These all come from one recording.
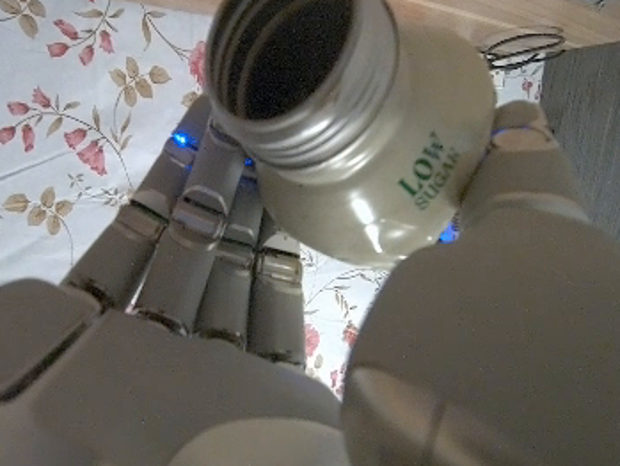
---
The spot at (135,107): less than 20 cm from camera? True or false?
false
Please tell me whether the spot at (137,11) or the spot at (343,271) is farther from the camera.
spot at (343,271)
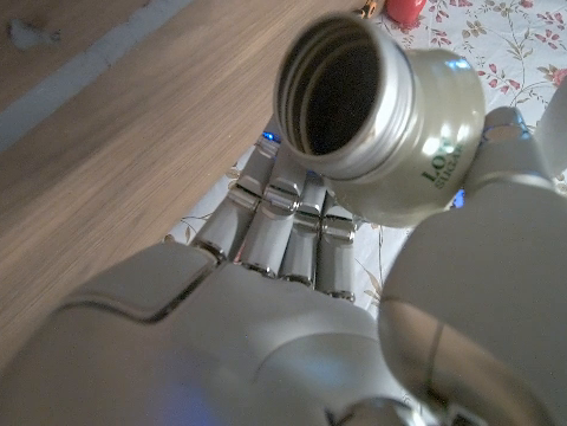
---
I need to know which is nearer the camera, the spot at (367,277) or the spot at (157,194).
spot at (157,194)
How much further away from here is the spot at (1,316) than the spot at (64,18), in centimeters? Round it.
10
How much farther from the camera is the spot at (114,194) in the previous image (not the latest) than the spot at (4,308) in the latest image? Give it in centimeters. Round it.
18
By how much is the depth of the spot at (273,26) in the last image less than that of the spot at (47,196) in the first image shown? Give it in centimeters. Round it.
7
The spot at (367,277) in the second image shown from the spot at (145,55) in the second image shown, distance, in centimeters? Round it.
38
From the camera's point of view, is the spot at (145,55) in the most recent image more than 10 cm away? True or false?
true
